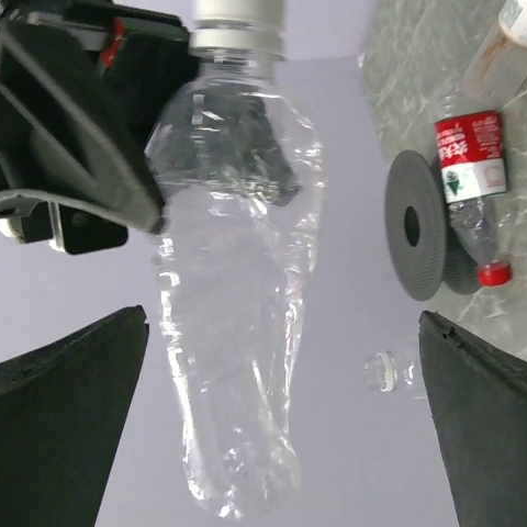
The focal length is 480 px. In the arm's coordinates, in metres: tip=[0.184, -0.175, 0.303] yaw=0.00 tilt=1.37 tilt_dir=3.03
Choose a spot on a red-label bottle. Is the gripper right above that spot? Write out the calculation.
Red-label bottle: pixel (471, 165)
Going straight down, the gripper lands: right of the picture
Gap right in the picture ≈ -0.293 m
Gap up in the picture ≈ -0.154 m
Picture right, in the arm's axes = (cos(yaw), sin(yaw)) = (cos(0.00), sin(0.00)) = (1.000, 0.000)
Picture up, in the arm's axes = (-sin(yaw), cos(yaw)) = (0.000, 1.000)
Move = gap right * picture right + gap up * picture up = -0.293 * (1.000, 0.000) + (-0.154) * (0.000, 1.000) = (-0.293, -0.154) m
Goal = tip + move = (0.184, -0.175) + (-0.293, -0.154) = (-0.109, -0.329) m
Length of the move = sqrt((-0.293)^2 + (-0.154)^2) = 0.331 m
Lined up (within 0.02 m)? 0.331 >= 0.02, so no
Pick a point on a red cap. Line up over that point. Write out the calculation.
Red cap: pixel (493, 272)
Going straight down, the gripper lands: right of the picture
Gap right in the picture ≈ -0.228 m
Gap up in the picture ≈ -0.255 m
Picture right, in the arm's axes = (cos(yaw), sin(yaw)) = (cos(0.00), sin(0.00)) = (1.000, 0.000)
Picture up, in the arm's axes = (-sin(yaw), cos(yaw)) = (0.000, 1.000)
Move = gap right * picture right + gap up * picture up = -0.228 * (1.000, 0.000) + (-0.255) * (0.000, 1.000) = (-0.228, -0.255) m
Goal = tip + move = (0.184, -0.175) + (-0.228, -0.255) = (-0.044, -0.430) m
Length of the move = sqrt((-0.228)^2 + (-0.255)^2) = 0.342 m
Lined up already (within 0.02 m)? 0.342 >= 0.02, so no
